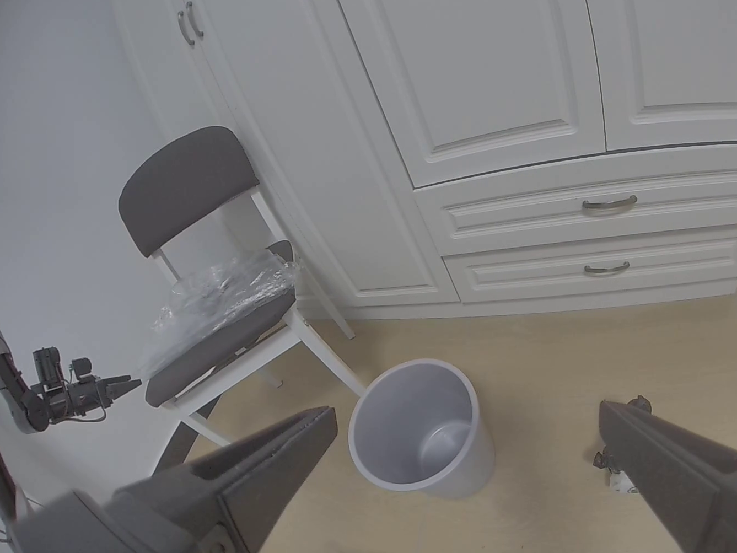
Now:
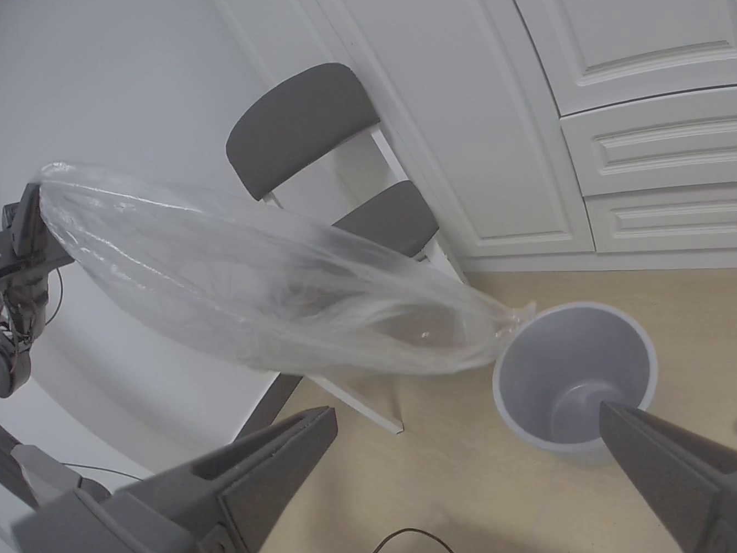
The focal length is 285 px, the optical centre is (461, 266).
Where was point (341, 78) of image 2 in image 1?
[224, 142]
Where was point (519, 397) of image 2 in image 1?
[379, 443]
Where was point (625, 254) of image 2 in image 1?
[488, 303]
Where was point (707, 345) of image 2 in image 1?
[559, 383]
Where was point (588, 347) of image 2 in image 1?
[440, 395]
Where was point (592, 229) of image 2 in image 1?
[453, 283]
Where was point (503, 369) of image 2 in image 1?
[356, 427]
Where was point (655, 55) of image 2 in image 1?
[494, 136]
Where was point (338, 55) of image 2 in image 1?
[223, 118]
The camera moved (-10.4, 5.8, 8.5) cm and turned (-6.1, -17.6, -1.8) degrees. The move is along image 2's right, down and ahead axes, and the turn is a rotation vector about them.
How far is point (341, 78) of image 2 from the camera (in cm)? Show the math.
Match in image 1: (224, 142)
Lens distortion: too large to triangulate
Estimated depth ≈ 56.4 cm
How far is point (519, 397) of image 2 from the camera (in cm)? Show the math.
Match in image 1: (379, 443)
Lens distortion: too large to triangulate
Estimated depth ≈ 44.6 cm
